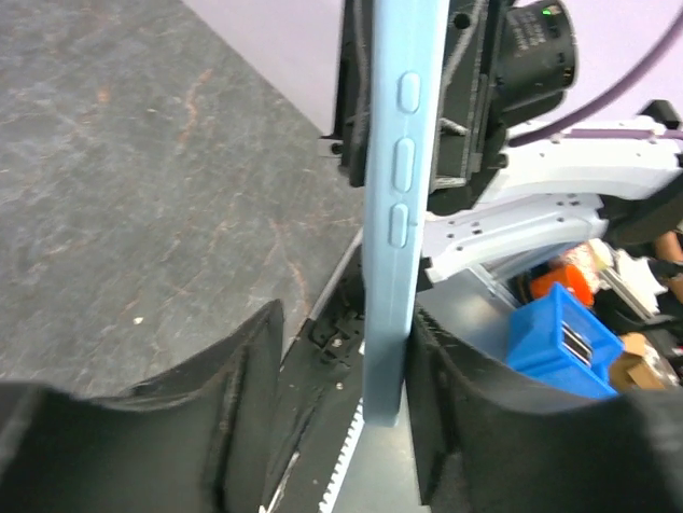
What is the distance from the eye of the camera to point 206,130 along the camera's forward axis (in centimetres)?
58.9

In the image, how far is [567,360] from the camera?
0.67 meters

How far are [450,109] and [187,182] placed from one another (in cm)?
42.4

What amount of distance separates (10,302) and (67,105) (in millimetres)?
245

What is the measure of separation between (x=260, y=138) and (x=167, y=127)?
140mm

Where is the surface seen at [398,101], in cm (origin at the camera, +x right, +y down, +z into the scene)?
(1.2, -3.2, 8.6)

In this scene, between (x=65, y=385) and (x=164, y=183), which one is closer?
(x=65, y=385)

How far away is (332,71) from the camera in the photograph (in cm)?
71.2

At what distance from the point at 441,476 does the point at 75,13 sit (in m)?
0.70

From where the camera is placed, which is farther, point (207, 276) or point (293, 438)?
point (207, 276)

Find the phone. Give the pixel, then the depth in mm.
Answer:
(389, 212), 99 mm

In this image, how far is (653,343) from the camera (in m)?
3.16

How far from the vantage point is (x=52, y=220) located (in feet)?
1.37

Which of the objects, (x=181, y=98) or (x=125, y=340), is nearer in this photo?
(x=125, y=340)

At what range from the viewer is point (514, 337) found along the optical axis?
77.0 cm

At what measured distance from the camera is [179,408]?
0.207ft

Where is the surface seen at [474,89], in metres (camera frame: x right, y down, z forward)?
(0.059, -0.074, 0.186)

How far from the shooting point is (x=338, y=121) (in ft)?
0.65
